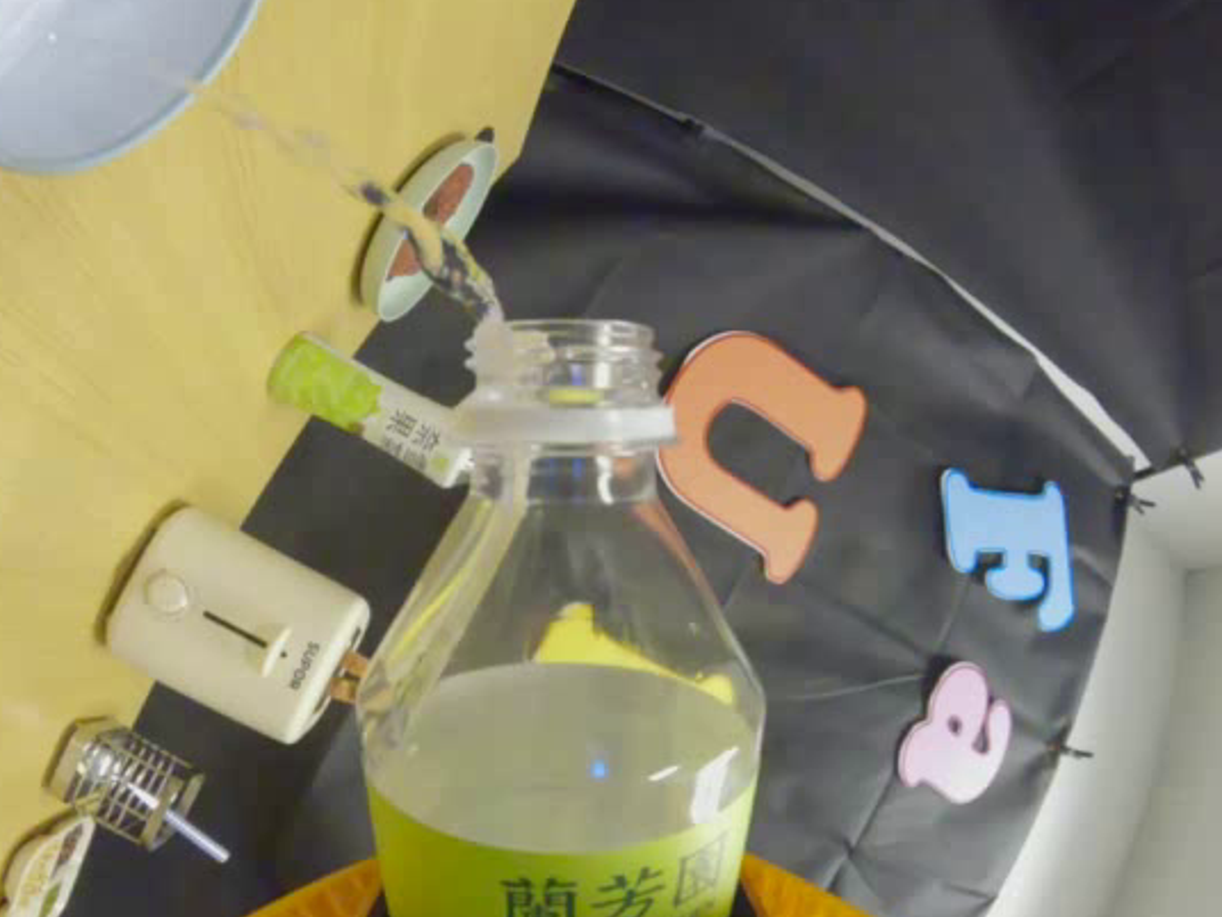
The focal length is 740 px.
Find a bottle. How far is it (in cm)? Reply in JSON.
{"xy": [564, 694], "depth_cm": 9.8}
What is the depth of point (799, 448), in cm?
95.1
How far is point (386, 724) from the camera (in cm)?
10.3
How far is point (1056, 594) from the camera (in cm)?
109.4
